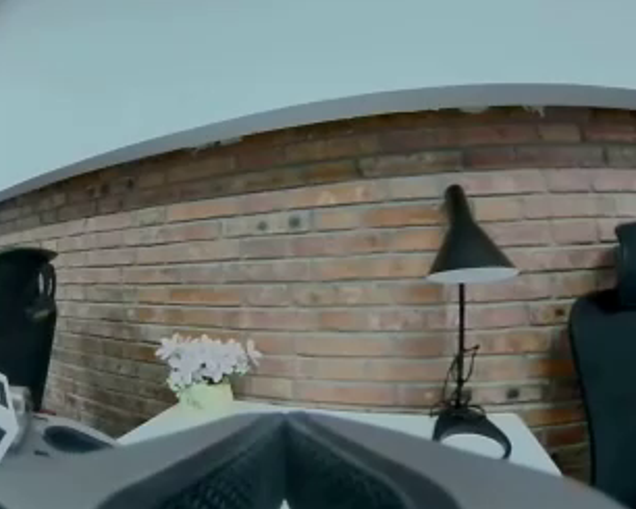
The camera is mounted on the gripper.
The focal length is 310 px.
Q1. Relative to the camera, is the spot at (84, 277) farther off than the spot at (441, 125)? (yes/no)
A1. Yes

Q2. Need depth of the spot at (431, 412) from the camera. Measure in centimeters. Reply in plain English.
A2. About 67.1 cm from the camera.

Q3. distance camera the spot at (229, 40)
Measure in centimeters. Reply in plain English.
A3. It's about 66.2 cm away.

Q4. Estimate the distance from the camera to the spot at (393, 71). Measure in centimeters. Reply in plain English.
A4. Roughly 58.8 cm from the viewpoint.

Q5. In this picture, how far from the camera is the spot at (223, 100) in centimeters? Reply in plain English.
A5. Roughly 66.0 cm from the viewpoint.

